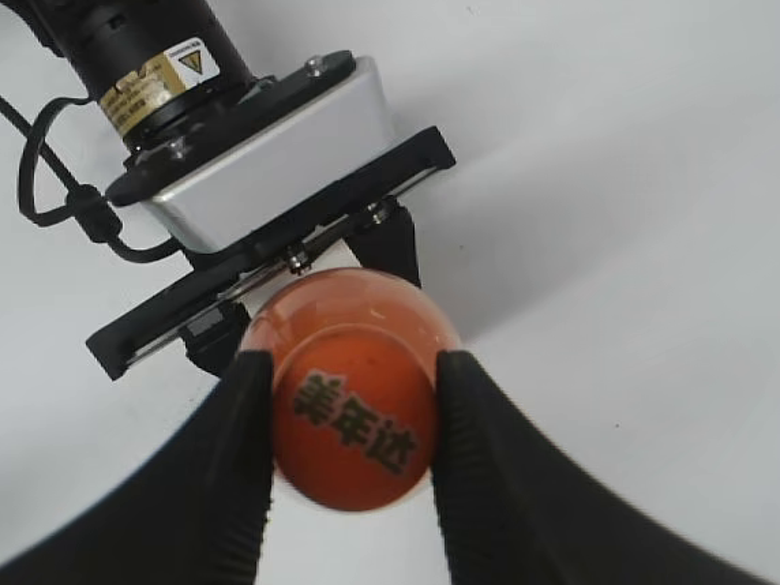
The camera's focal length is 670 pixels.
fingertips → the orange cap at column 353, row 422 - 1 centimeter
